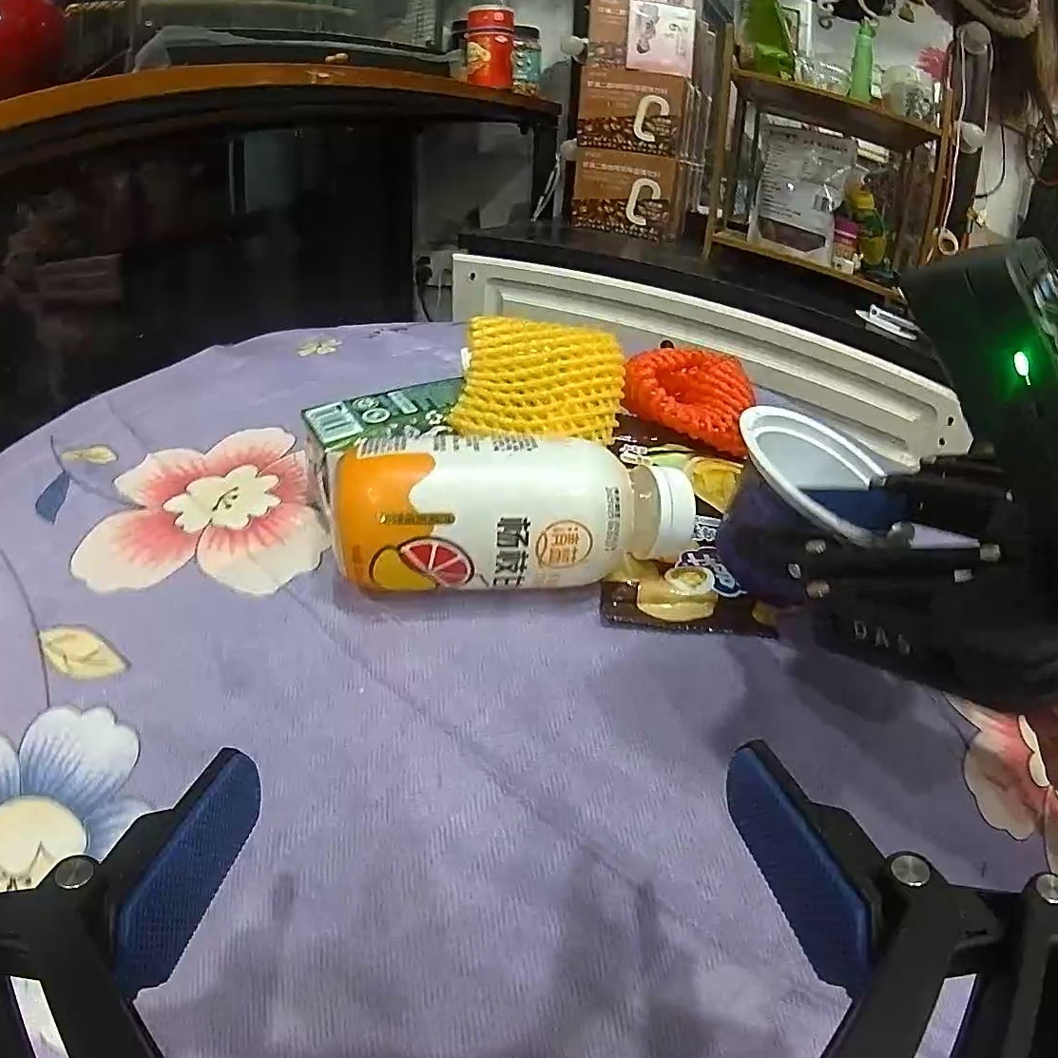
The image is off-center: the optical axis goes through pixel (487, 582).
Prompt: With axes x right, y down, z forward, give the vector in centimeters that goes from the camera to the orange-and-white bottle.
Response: -1.8, -2.6, 20.3

